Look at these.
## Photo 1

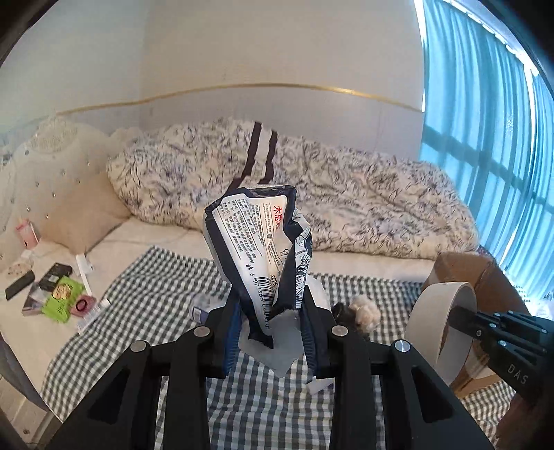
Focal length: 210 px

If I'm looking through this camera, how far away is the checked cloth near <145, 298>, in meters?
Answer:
0.409 meters
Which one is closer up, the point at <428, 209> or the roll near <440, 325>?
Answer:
the roll near <440, 325>
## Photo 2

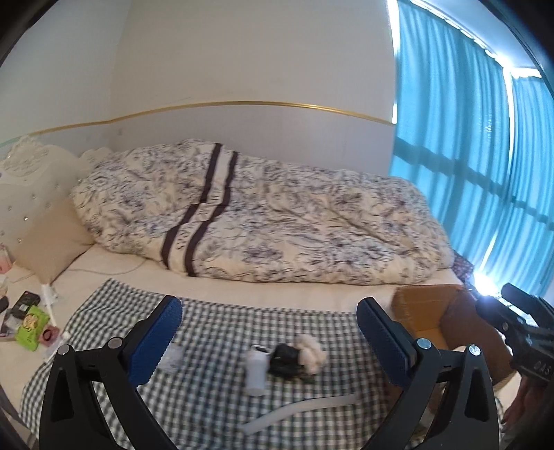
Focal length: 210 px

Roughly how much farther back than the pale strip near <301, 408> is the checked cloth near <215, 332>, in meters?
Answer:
0.151 meters
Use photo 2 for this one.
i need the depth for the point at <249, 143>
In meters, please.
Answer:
1.190 meters
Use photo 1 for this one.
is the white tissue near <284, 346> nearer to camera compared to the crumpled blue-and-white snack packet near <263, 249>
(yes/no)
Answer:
yes
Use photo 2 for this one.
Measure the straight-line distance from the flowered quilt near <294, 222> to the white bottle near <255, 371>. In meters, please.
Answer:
0.550 meters
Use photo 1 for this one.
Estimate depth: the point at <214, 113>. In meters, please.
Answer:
1.199 meters
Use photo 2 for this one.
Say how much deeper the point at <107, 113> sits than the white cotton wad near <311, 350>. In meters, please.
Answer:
0.739 meters
